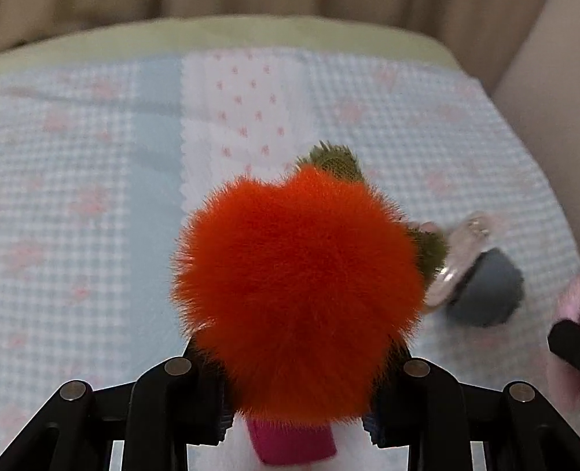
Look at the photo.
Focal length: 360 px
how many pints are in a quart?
two pints
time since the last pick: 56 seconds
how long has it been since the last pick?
56 seconds
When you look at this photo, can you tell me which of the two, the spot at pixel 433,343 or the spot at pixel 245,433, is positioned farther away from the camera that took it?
spot at pixel 433,343
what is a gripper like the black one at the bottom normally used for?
grabbing and holding things
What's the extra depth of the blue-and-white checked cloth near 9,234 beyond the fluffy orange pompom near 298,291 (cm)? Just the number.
24.7
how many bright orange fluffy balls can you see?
there is one.
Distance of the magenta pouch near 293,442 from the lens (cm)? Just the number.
26.4
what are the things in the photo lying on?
they're lying on a checked cloth.
